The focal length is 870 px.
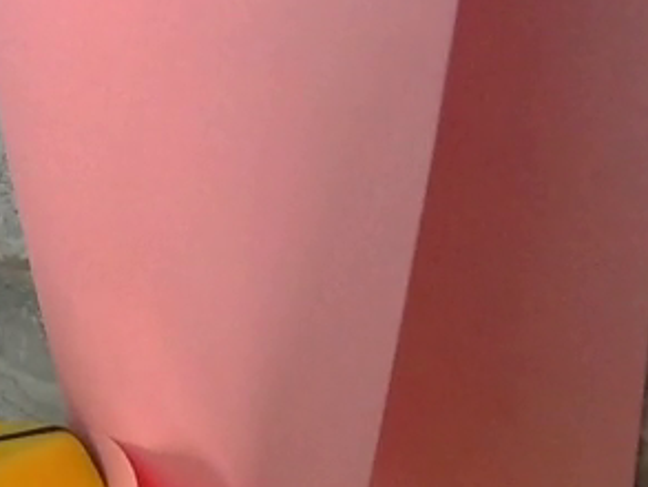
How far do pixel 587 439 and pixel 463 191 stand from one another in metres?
0.025

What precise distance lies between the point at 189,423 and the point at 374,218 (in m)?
0.047

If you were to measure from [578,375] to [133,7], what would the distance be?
6.5 cm

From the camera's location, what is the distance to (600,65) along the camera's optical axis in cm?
7.3

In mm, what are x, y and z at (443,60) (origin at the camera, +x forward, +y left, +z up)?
(81, -10, 16)

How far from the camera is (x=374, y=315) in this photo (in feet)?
0.301

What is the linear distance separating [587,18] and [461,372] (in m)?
0.035

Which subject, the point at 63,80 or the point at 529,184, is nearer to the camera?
the point at 529,184

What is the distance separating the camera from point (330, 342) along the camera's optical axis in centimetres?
9.7

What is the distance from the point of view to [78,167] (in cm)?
12.1

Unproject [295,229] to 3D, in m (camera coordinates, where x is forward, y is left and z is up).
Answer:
(0.097, 0.003, 0.001)

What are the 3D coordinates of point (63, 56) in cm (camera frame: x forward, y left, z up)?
(11.6, 3.6, 2.6)

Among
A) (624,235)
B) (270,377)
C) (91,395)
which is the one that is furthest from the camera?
(91,395)

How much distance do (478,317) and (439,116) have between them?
0.064 ft

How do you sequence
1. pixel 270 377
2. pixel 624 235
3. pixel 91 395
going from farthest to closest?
pixel 91 395 → pixel 270 377 → pixel 624 235

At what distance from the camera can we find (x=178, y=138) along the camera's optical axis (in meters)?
0.105

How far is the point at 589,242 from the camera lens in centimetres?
7.8

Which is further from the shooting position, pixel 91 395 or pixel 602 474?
pixel 91 395

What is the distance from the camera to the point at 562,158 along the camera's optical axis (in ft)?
0.253

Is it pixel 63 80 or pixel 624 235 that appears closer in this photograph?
pixel 624 235

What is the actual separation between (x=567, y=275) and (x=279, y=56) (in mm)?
36

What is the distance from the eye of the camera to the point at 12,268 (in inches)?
5.73

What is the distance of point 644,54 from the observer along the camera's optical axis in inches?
2.80
